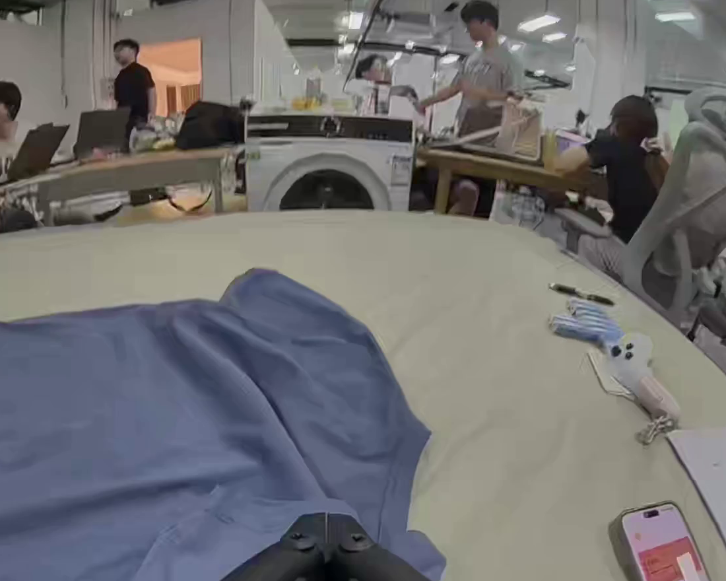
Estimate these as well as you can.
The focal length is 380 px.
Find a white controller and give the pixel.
<633, 359>
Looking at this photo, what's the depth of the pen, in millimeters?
About 614 mm from the camera.
